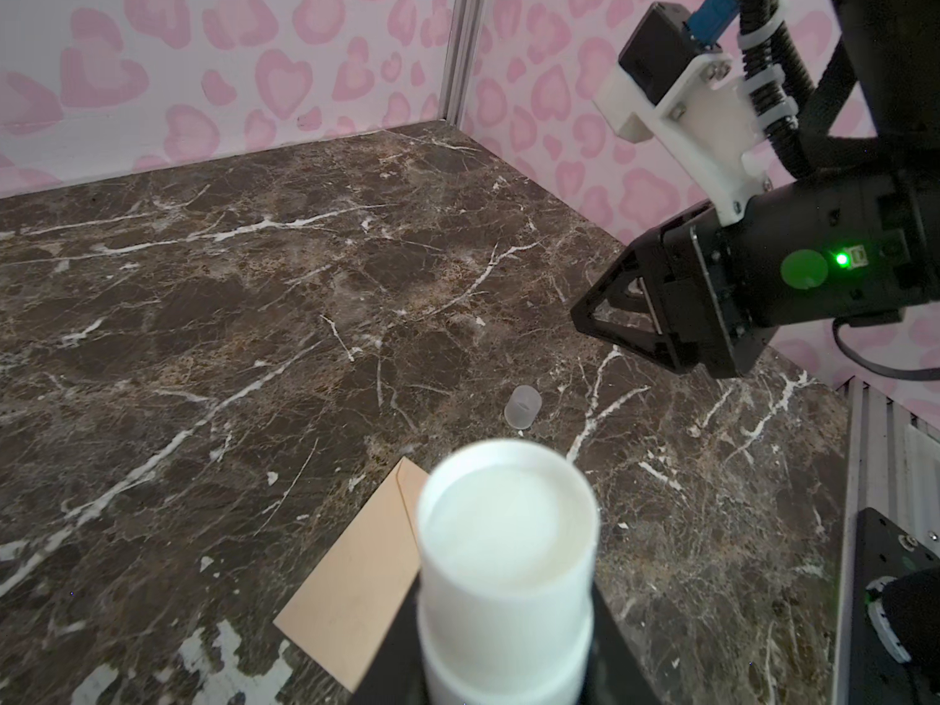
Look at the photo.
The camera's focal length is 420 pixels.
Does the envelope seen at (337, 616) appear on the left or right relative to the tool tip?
The lateral correction needed for the envelope seen at (337, 616) is to the left.
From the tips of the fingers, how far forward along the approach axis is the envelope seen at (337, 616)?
Looking down the gripper's axis, the fingertips are behind the envelope seen at (337, 616) by 3.2 inches.
